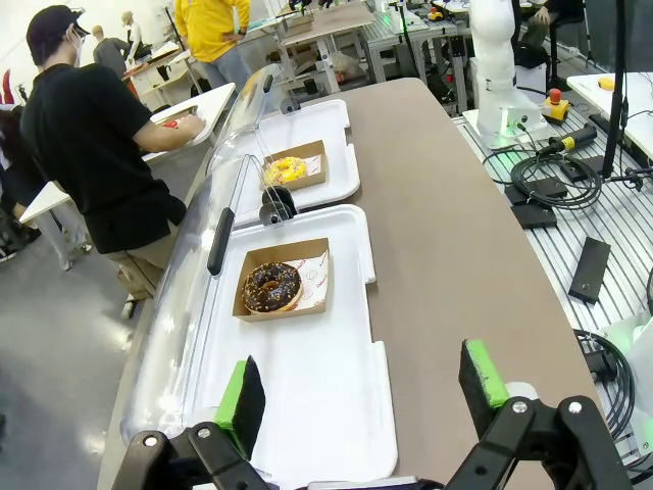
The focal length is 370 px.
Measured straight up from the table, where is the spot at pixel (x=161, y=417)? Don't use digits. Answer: Eighteen centimetres.
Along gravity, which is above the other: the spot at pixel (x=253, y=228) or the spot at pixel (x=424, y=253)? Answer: The spot at pixel (x=253, y=228).
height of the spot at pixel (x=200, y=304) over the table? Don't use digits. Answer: Nineteen centimetres.
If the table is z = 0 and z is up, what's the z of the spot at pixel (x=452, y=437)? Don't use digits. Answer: Zero centimetres.
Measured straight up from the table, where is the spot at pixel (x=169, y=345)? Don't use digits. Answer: Nineteen centimetres.
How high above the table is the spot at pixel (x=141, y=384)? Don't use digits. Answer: Eighteen centimetres.
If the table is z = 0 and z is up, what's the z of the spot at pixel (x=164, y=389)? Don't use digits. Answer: Eighteen centimetres.
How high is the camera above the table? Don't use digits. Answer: Forty-two centimetres.
